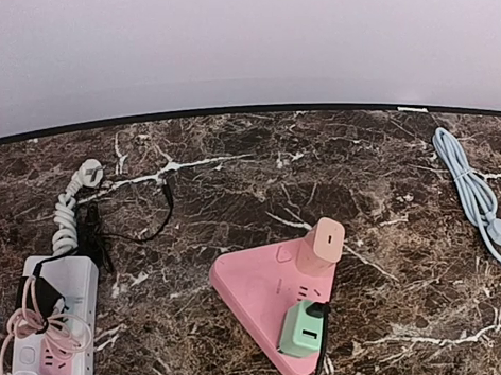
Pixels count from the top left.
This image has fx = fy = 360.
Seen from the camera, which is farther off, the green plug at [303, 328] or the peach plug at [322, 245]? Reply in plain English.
In terms of distance to the camera, between the green plug at [303, 328] and the peach plug at [322, 245] the larger belongs to the peach plug.
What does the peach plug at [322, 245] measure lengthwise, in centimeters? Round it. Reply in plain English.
Judging from the image, the peach plug at [322, 245] is about 6 centimeters long.
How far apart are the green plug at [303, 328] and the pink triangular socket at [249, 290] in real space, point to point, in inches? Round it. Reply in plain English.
Between the green plug at [303, 328] and the pink triangular socket at [249, 290], the distance is 3 inches.
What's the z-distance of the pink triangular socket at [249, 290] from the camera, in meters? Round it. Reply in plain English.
The camera sees the pink triangular socket at [249, 290] at a depth of 0.32 meters.
